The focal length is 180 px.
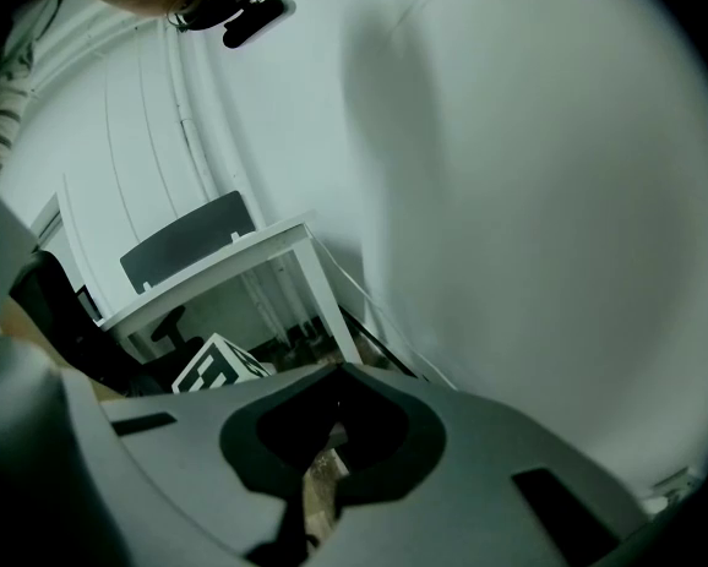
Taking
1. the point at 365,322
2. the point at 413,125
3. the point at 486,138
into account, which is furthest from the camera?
the point at 365,322

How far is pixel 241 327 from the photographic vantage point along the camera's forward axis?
1083 millimetres

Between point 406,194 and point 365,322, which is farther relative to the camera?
point 365,322

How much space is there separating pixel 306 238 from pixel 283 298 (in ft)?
2.584

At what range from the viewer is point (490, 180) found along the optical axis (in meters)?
0.187

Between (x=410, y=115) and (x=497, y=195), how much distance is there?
17.5 cm

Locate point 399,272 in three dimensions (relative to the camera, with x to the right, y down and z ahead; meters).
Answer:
(0.121, -0.029, 0.481)

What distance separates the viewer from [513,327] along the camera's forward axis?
0.250 metres

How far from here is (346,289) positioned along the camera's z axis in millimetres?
1010

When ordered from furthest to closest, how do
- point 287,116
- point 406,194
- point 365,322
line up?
1. point 365,322
2. point 287,116
3. point 406,194

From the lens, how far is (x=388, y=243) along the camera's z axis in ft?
1.513

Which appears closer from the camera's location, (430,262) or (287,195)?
(430,262)

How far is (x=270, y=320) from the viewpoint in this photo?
3.552 feet

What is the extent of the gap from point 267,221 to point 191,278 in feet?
2.537

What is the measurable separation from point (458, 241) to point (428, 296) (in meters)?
0.175

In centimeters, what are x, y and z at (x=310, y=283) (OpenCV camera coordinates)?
(-12.0, 0.0, 50.2)

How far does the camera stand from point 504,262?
0.227 metres

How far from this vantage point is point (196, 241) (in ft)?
2.491

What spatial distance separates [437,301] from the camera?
0.402 m

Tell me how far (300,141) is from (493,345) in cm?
83.8

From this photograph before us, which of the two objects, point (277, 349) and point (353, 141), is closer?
point (353, 141)

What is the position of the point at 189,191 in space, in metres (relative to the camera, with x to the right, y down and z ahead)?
(-0.920, -0.511, 0.748)

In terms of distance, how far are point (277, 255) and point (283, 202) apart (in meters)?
0.741
